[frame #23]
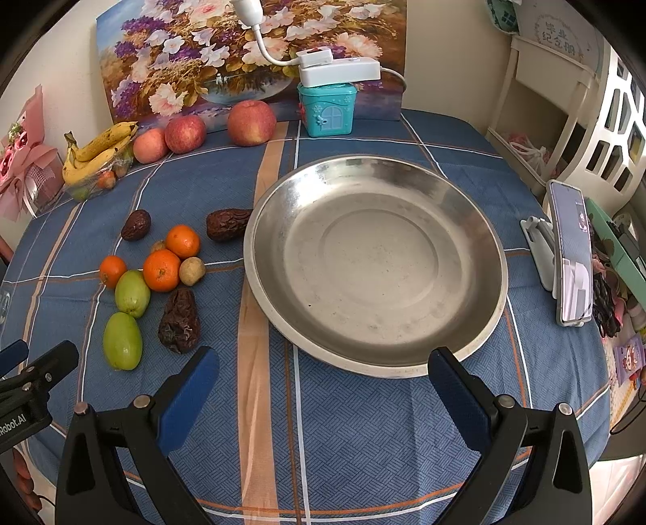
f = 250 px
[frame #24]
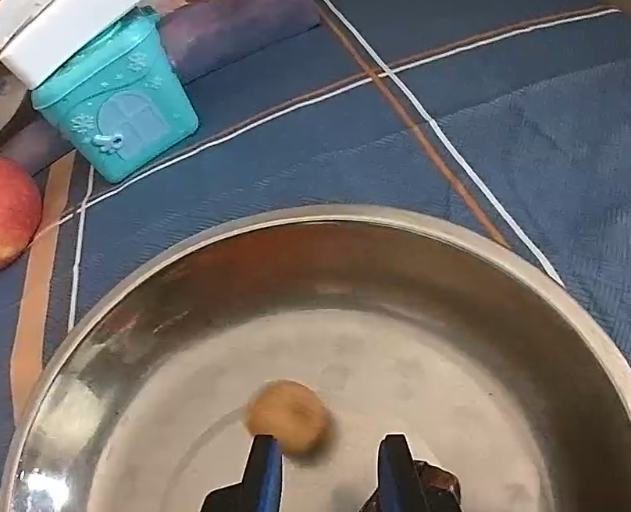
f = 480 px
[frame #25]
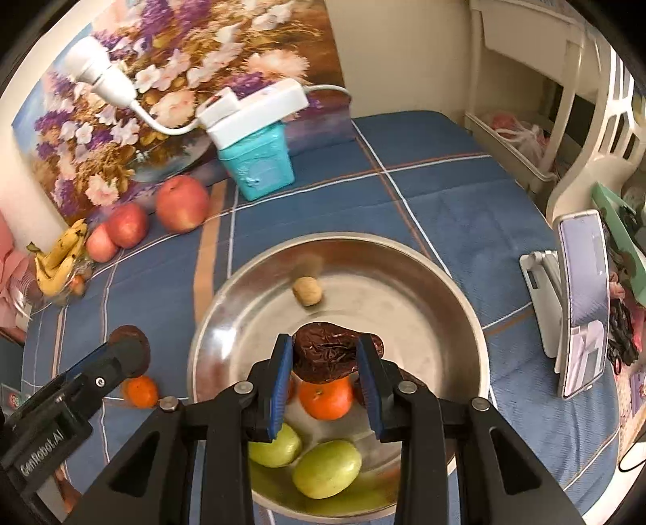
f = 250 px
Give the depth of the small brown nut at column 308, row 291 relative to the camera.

Around 206 mm.

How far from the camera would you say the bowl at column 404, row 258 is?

Around 193 mm.

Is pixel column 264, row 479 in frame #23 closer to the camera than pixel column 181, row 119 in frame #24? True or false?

True.

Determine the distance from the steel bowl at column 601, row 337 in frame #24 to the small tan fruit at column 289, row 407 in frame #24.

Around 103 mm.

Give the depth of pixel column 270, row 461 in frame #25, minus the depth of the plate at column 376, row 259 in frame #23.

-83 mm.

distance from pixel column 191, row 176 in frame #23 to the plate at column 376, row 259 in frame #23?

Around 272 mm.

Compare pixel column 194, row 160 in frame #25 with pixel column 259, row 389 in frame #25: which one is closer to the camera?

Pixel column 259, row 389 in frame #25.

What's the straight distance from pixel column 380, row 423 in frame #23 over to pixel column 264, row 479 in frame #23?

Around 93 mm.

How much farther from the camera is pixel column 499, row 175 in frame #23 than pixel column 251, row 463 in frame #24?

206 mm.

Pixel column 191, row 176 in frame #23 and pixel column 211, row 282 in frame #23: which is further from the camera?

Pixel column 191, row 176 in frame #23.

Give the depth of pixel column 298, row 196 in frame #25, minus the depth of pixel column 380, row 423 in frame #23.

141 mm.

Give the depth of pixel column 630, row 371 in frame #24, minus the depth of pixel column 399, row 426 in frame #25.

44 mm.

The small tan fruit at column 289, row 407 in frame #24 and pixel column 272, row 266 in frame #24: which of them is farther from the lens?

Pixel column 272, row 266 in frame #24.

